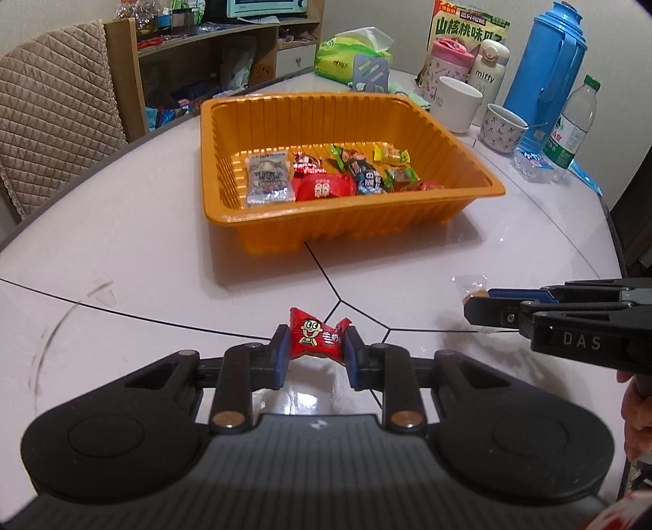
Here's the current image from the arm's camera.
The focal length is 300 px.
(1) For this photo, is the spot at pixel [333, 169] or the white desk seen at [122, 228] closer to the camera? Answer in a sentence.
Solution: The spot at pixel [333, 169] and the white desk seen at [122, 228] differ in depth, and the closer of them is the white desk seen at [122, 228].
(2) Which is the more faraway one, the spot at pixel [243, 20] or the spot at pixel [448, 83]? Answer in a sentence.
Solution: Between the spot at pixel [243, 20] and the spot at pixel [448, 83], the more distant from the lens is the spot at pixel [243, 20].
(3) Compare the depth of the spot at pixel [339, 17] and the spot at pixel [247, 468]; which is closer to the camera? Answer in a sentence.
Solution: Depth-wise, of the spot at pixel [339, 17] and the spot at pixel [247, 468], the nearer is the spot at pixel [247, 468].
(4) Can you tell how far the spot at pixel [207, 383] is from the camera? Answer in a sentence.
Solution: The camera sees the spot at pixel [207, 383] at a depth of 0.090m.
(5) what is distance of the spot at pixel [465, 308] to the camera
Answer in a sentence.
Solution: The z-distance from the camera to the spot at pixel [465, 308] is 0.187m.
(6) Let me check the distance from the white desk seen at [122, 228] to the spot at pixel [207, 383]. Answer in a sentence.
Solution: The white desk seen at [122, 228] and the spot at pixel [207, 383] sit about 0.240m from each other.
